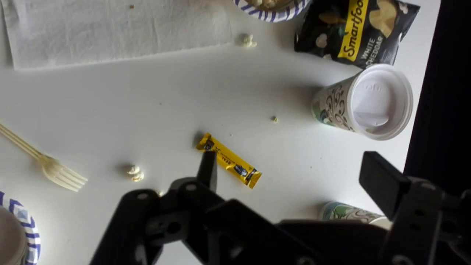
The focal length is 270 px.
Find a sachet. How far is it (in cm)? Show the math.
Position in the image: (235, 165)
Opposite edges: (200, 139), (257, 181)
Size in the image = sqrt((257 - 200)**2 + (181 - 139)**2) = 71 px
Physical size ~ 10.9 cm
Depth = focal length * physical size / size in the image = 270 * 10.9 / 71 = 41.5 cm
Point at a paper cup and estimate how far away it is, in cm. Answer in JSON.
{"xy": [346, 212], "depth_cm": 40.7}
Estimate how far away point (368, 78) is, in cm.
33.1
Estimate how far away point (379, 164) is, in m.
0.14
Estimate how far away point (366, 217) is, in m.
0.36
